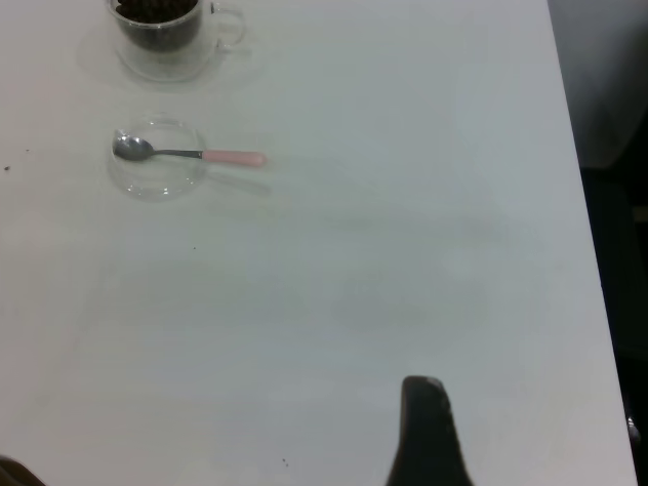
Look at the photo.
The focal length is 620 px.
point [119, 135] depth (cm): 56.7
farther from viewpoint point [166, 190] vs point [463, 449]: point [166, 190]
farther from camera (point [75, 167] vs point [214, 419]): point [75, 167]
